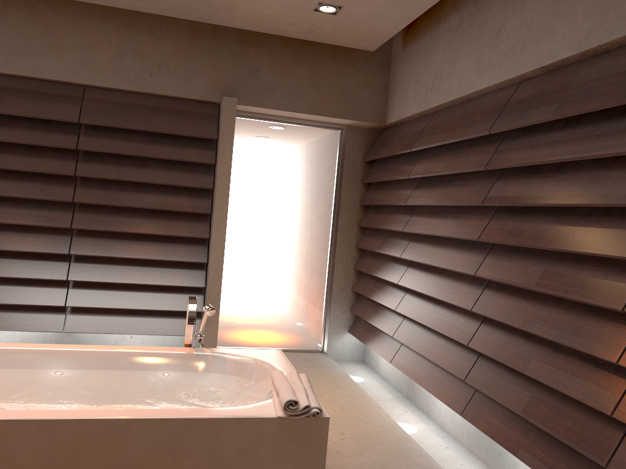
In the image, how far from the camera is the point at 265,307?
464 cm

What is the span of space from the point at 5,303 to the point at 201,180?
1.62 meters

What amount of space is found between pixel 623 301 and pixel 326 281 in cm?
299

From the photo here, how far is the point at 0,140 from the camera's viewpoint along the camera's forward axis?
148 inches

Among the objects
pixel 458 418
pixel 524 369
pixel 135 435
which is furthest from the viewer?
pixel 458 418

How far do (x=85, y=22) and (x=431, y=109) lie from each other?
8.36 feet

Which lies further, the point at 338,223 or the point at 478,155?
the point at 338,223

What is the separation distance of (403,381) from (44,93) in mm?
3348

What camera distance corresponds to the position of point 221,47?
13.6 ft

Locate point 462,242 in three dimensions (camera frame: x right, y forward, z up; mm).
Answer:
(878, 3184, -48)

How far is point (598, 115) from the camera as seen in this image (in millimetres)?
2242

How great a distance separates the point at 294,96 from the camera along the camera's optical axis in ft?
14.1

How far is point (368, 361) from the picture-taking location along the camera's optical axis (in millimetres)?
4727

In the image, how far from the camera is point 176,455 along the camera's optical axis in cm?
177

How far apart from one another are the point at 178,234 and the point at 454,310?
2093mm

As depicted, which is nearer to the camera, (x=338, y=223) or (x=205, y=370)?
(x=205, y=370)

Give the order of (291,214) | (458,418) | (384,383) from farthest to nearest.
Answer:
(291,214) → (384,383) → (458,418)

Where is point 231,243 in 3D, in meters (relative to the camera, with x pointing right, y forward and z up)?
(-0.68, 4.53, -0.08)

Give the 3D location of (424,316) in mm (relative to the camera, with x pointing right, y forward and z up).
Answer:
(707, 3435, -521)

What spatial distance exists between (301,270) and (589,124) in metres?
2.85

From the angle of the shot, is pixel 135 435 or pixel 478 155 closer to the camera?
pixel 135 435

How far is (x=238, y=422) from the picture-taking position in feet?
5.96

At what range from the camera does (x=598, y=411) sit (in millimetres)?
2094
